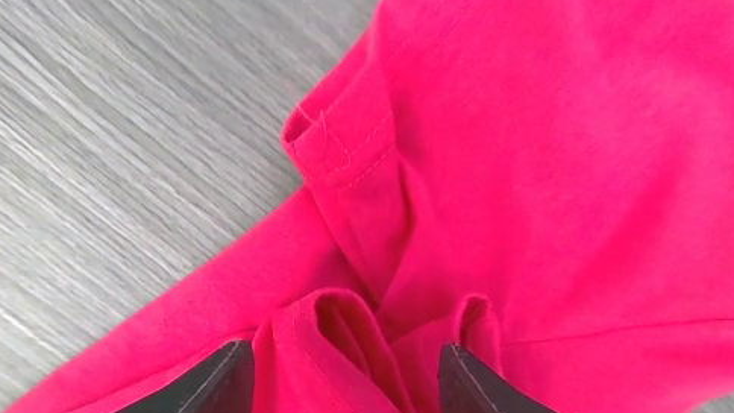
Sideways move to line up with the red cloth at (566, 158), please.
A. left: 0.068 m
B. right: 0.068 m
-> B
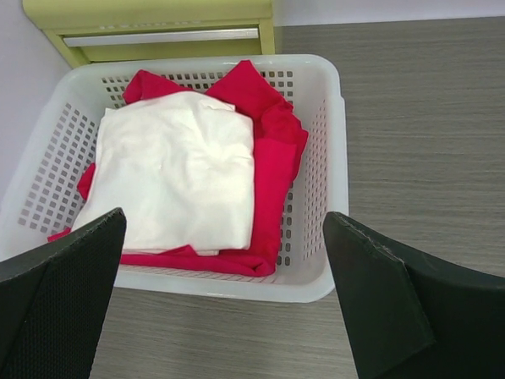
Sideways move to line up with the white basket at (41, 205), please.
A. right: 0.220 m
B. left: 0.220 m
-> B
